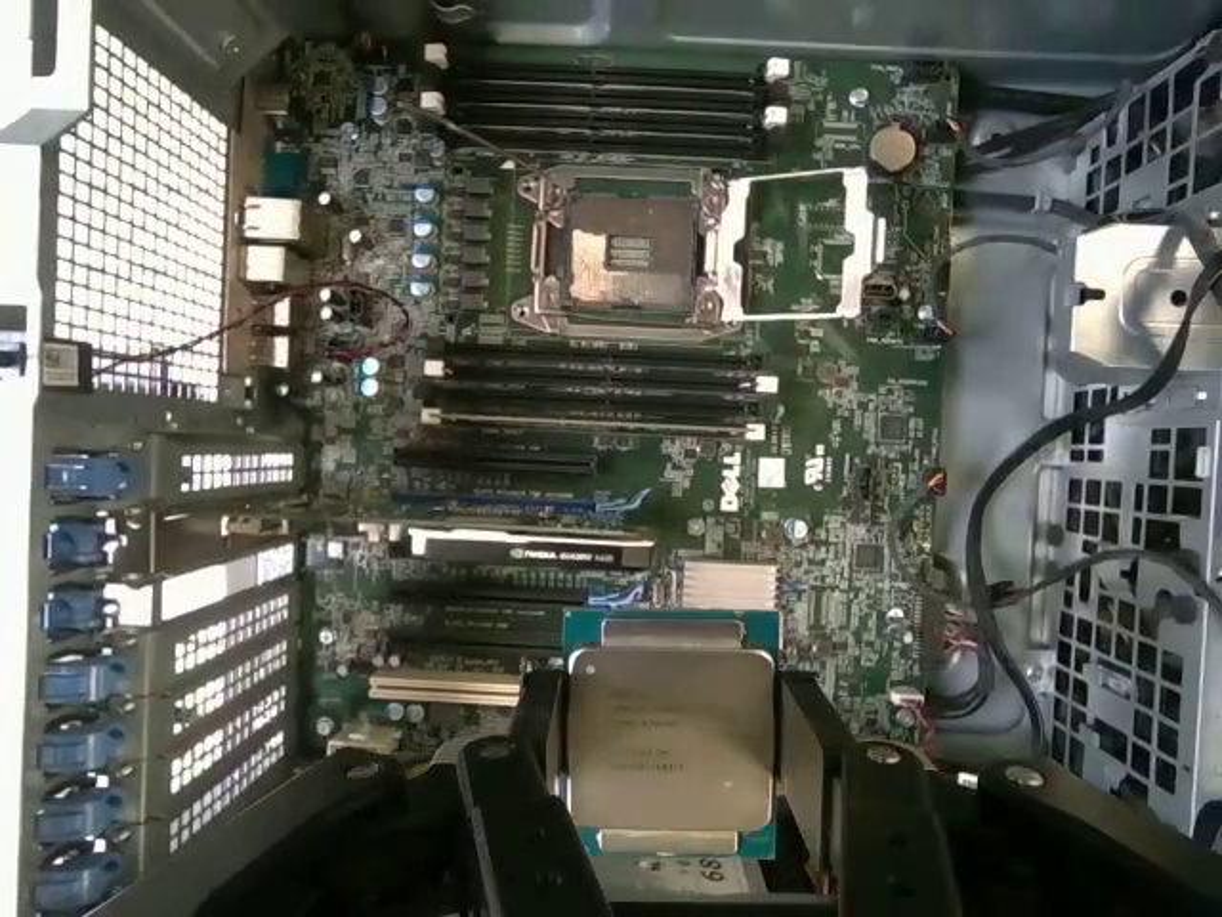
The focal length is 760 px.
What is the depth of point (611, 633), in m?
0.157
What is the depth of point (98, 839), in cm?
22.8
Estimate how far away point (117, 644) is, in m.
0.232
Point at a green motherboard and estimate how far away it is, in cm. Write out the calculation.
Pixel: (655, 363)
Endpoints: (310, 397), (938, 403)
Size in the image = sqrt((938 - 310)^2 + (403 - 397)^2) = 628 px
Real size ≈ 28.4 cm
Distance from the camera = focal length * real size / size in the image = 760 * 28.4 / 628 = 34.4 cm
